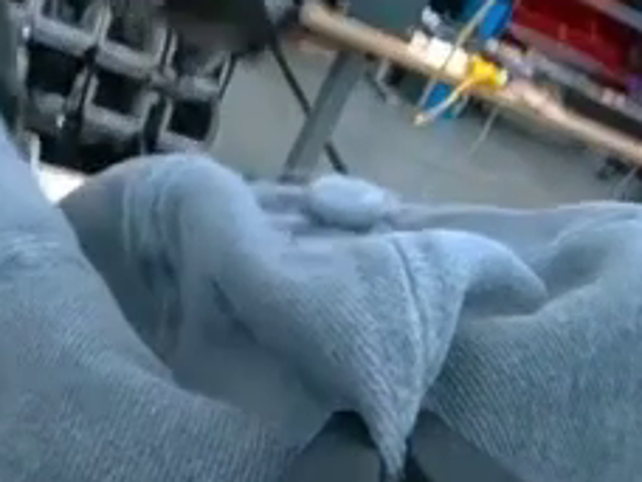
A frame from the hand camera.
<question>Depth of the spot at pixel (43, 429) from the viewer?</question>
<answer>The spot at pixel (43, 429) sits about 10.9 centimeters away.</answer>
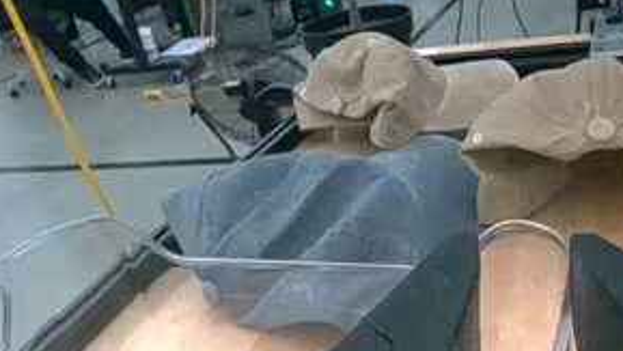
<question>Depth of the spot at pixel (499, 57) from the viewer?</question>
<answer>The spot at pixel (499, 57) sits about 79.8 centimeters away.</answer>
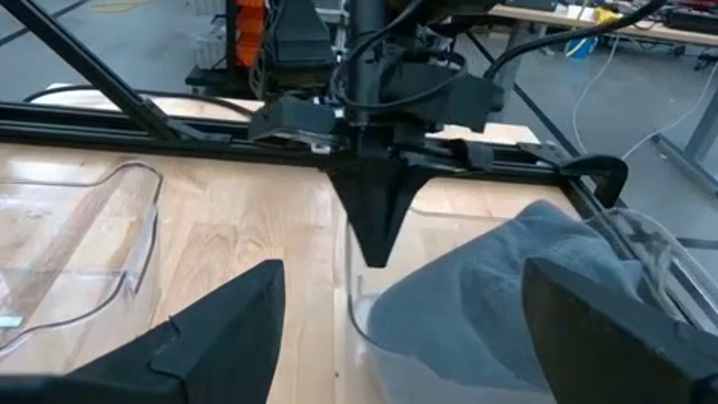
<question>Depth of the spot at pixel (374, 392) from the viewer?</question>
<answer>The spot at pixel (374, 392) sits about 35.8 centimeters away.</answer>
